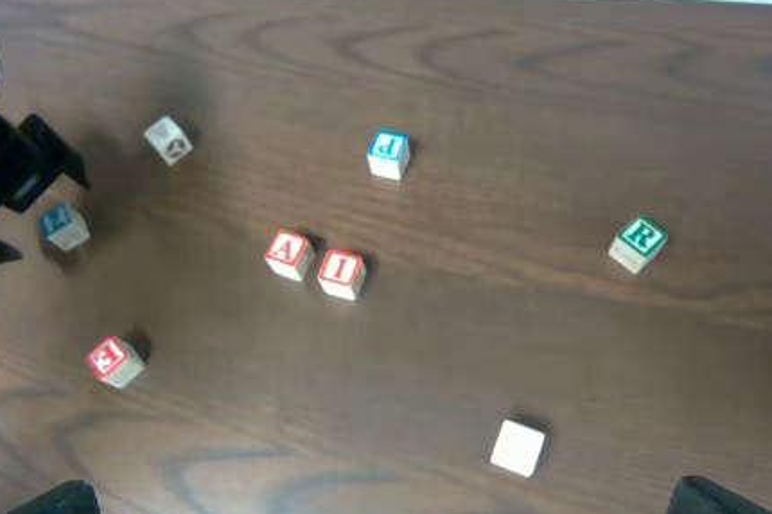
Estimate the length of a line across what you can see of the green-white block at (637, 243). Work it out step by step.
True span ≈ 4.0 cm
Endpoints: (619, 262), (656, 225)
Span in the image = √((656 − 619)² + (262 − 225)²) = 52 px
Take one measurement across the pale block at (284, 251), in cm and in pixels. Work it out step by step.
True span ≈ 3.9 cm
Endpoints: (269, 244), (309, 264)
Span in the image = √((309 − 269)² + (264 − 244)²) = 45 px
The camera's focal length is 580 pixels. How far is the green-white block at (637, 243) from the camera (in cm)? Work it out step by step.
Depth = focal length × true span ÷ span in the image = 580 × 4.0 ÷ 52 = 44.6 cm
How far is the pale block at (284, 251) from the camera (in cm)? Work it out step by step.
Depth = focal length × true span ÷ span in the image = 580 × 3.9 ÷ 45 = 50.3 cm
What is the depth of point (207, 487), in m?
0.474
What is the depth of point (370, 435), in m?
0.470
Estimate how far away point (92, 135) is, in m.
0.636
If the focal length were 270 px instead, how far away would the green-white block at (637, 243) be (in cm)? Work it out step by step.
Depth = focal length × true span ÷ span in the image = 270 × 4.0 ÷ 52 = 20.8 cm
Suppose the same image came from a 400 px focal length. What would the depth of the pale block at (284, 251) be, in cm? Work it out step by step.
Depth = focal length × true span ÷ span in the image = 400 × 3.9 ÷ 45 = 34.7 cm
